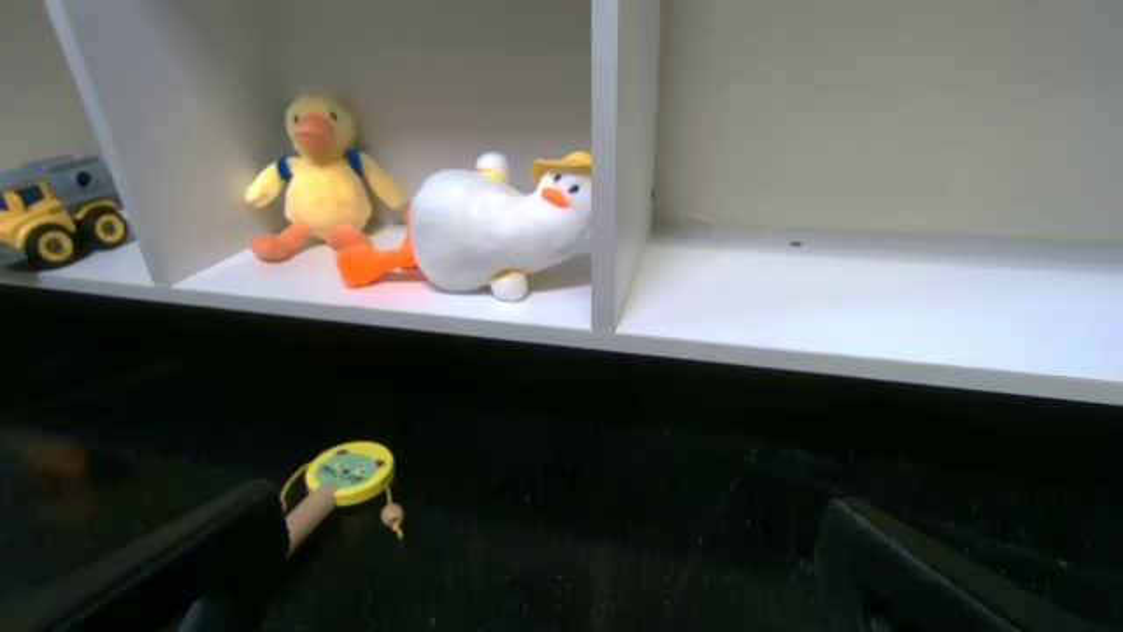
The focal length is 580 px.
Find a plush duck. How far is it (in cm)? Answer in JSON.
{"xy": [488, 236], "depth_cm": 34.0}
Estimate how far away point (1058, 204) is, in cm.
41.6
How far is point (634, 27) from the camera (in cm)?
29.8
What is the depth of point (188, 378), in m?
0.457
